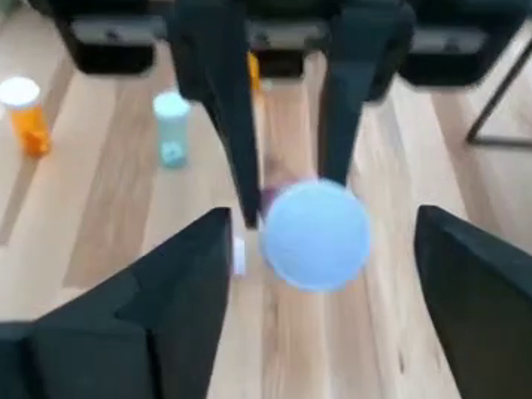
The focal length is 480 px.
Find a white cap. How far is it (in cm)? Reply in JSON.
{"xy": [315, 237], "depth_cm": 11.3}
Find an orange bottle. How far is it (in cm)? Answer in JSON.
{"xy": [17, 91], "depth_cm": 34.1}
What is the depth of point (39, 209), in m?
0.352
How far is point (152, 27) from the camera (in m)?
0.192
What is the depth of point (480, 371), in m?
0.078
